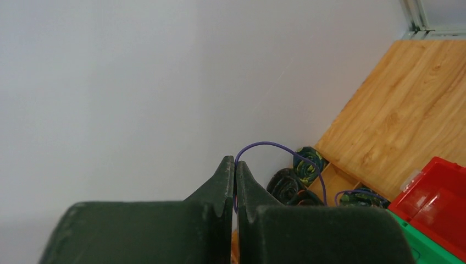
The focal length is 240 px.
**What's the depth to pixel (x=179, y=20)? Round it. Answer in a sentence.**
The scene depth at pixel (x=179, y=20) is 42 centimetres.

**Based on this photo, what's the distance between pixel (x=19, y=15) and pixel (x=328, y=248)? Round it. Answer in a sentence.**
Measured in 3D, the distance from pixel (x=19, y=15) to pixel (x=328, y=248) is 47 centimetres.

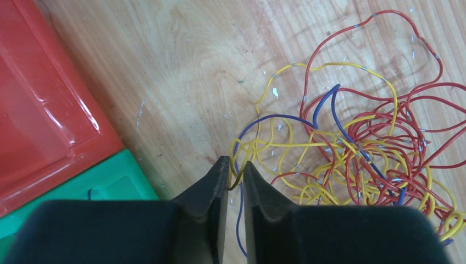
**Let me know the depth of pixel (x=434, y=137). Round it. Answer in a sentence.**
The camera sees pixel (x=434, y=137) at a depth of 17 centimetres.

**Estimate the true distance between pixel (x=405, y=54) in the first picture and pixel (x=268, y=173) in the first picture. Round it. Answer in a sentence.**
As the crow flies, pixel (x=405, y=54) in the first picture to pixel (x=268, y=173) in the first picture is 49 centimetres.

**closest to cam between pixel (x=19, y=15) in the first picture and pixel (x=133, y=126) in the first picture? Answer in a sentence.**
Of pixel (x=19, y=15) in the first picture and pixel (x=133, y=126) in the first picture, the lower depth value goes to pixel (x=19, y=15) in the first picture.

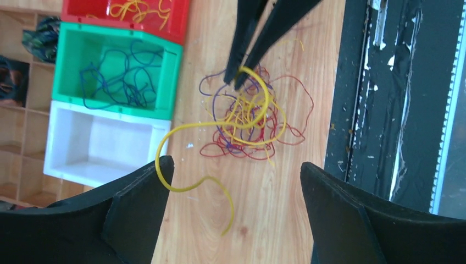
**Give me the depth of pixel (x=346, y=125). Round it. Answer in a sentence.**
From the lens, pixel (x=346, y=125) is about 37 centimetres away.

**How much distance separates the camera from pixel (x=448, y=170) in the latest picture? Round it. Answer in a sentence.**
Looking through the camera, pixel (x=448, y=170) in the latest picture is about 34 centimetres away.

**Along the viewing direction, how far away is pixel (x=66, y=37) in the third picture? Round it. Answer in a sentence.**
Pixel (x=66, y=37) in the third picture lies at roughly 36 centimetres from the camera.

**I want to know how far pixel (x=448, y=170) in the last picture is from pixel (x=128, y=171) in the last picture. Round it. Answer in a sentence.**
Measured point to point, pixel (x=448, y=170) in the last picture and pixel (x=128, y=171) in the last picture are 51 centimetres apart.

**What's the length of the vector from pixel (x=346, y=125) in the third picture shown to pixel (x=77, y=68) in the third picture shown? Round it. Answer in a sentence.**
The real-world distance between pixel (x=346, y=125) in the third picture shown and pixel (x=77, y=68) in the third picture shown is approximately 45 centimetres.

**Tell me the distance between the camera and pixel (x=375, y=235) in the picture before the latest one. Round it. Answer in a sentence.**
From the lens, pixel (x=375, y=235) in the picture before the latest one is about 3 centimetres away.

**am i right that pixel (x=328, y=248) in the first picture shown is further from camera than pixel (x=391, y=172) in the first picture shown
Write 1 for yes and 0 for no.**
0

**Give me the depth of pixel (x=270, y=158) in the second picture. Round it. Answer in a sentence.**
In camera coordinates, pixel (x=270, y=158) in the second picture has a depth of 19 centimetres.

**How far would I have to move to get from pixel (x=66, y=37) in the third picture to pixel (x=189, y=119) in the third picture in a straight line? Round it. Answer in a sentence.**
The segment joining pixel (x=66, y=37) in the third picture and pixel (x=189, y=119) in the third picture has a length of 23 centimetres.

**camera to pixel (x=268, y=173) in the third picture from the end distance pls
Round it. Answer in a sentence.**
The camera sees pixel (x=268, y=173) in the third picture from the end at a depth of 64 centimetres.

